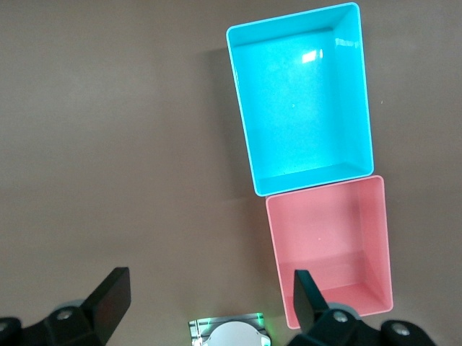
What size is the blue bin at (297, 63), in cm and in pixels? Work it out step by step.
Real span ~ 32.4 cm
Edge pixels: (291, 14), (322, 184)
Span in the image = sqrt((322 - 291)**2 + (184 - 14)**2) = 173 px
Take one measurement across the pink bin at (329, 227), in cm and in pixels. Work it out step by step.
Real span ~ 25.6 cm
Edge pixels: (277, 262), (387, 242)
Span in the image = sqrt((387 - 277)**2 + (262 - 242)**2) = 112 px
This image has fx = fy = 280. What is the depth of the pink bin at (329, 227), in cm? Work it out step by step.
Depth = focal length * real span / span in the image = 280 * 25.6 / 112 = 64.0 cm
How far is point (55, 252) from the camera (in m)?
0.680
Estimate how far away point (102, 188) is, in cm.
65.1
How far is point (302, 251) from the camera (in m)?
0.696
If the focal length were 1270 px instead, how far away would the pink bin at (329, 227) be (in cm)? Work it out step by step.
Depth = focal length * real span / span in the image = 1270 * 25.6 / 112 = 290.3 cm
